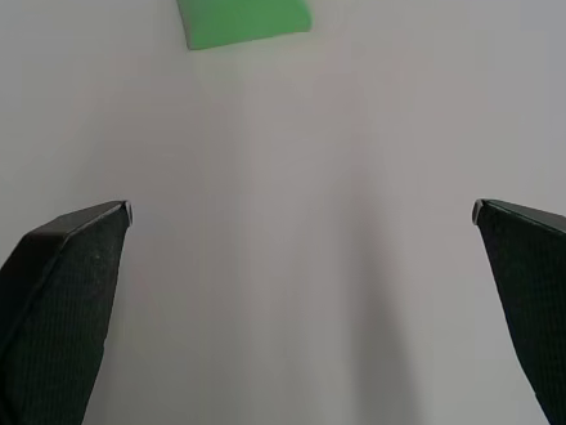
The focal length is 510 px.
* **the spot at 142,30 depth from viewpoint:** 19.3 centimeters.
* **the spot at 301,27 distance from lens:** 19.3 centimeters.
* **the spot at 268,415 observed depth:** 13.0 centimeters.
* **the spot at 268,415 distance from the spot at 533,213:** 8.0 centimeters.
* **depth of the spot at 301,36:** 19.4 centimeters.
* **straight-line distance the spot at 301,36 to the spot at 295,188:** 6.9 centimeters.
